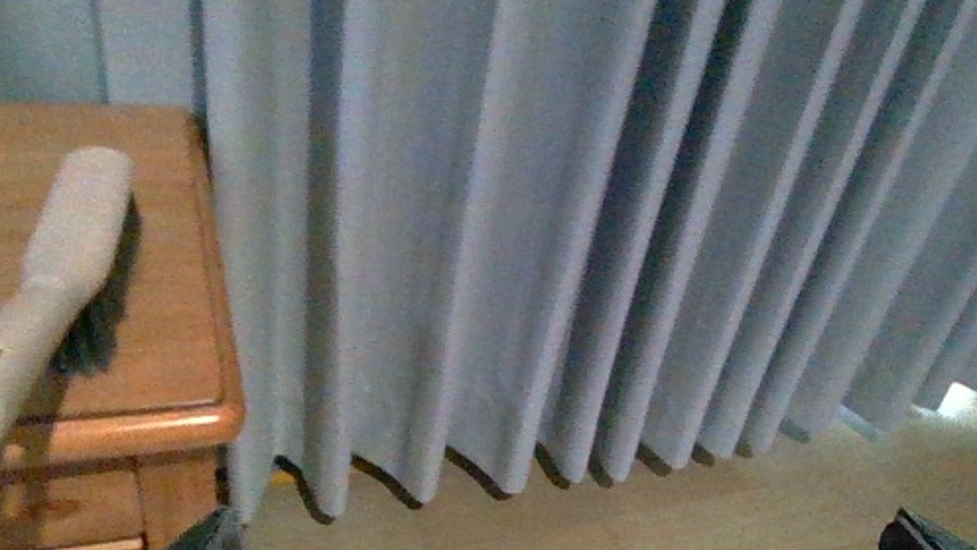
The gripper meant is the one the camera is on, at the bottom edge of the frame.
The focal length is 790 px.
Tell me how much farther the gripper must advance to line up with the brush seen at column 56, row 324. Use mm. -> 192
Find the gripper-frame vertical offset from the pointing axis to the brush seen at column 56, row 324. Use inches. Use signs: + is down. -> 2.7
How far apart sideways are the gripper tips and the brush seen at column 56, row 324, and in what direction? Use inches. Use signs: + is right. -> -7.0
